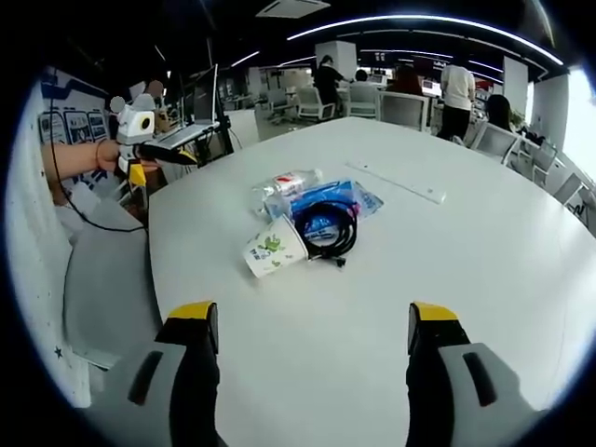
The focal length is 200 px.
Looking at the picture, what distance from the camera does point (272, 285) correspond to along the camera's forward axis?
275mm

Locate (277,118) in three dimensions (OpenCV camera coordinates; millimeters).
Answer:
(-804, -2463, 4443)

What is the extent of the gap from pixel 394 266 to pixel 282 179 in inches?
10.82

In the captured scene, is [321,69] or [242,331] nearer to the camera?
[242,331]

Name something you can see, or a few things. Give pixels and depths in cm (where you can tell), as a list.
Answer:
- laptop (187, 129)
- cable (325, 229)
- bottle (284, 183): 39.9 cm
- long white strip (395, 182): 45.9 cm
- packet (347, 198): 36.6 cm
- cup (274, 250): 25.9 cm

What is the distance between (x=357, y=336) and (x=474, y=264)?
0.805 ft

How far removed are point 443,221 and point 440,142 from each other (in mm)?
620

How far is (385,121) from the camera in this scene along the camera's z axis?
1.58m

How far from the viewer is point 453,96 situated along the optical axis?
63.55 inches

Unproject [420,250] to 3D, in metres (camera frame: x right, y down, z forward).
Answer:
(0.190, 0.057, 0.293)

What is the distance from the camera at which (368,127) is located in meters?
0.90

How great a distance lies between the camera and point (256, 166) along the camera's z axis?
0.61 metres

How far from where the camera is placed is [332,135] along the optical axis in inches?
31.66

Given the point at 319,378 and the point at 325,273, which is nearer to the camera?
the point at 319,378

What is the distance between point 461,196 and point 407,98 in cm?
125.6

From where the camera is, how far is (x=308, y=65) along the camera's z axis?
4.49m

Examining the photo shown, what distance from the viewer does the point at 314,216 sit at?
13.91 inches

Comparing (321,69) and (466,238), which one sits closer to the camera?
(466,238)
